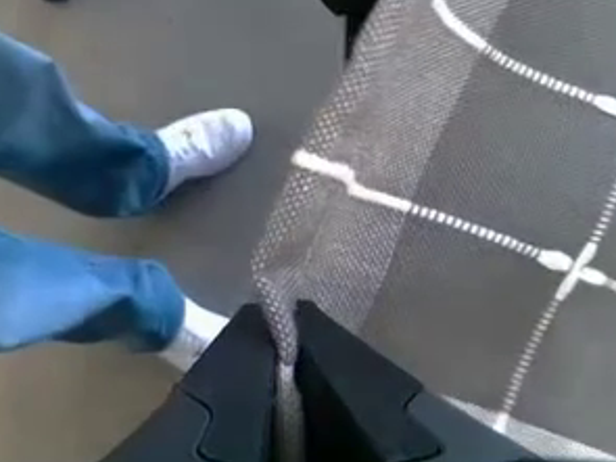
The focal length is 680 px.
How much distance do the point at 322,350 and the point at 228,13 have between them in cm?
117.3

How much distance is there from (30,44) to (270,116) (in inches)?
24.68

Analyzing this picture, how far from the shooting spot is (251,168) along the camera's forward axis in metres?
1.106

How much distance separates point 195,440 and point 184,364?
3.448ft

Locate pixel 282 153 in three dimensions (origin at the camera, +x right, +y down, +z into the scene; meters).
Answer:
(-0.044, -0.124, 1.088)

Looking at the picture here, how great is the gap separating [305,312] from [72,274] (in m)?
0.803

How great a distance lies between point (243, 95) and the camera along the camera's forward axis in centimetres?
114.0

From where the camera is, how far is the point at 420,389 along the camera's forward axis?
0.249ft

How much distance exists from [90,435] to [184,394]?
1215 mm

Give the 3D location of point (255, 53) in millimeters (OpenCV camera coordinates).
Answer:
(-92, -302, 1141)

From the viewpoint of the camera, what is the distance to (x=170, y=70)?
121.2cm

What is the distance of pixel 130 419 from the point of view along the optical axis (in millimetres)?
1145

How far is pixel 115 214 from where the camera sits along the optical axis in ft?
3.464

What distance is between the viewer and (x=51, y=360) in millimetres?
1233

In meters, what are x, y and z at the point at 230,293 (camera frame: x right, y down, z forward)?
(-0.127, 0.100, 1.079)

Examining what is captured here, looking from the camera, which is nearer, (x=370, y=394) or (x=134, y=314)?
(x=370, y=394)

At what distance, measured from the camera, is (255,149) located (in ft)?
3.640

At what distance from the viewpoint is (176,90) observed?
119.7 centimetres

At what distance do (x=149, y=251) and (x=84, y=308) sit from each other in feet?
1.031
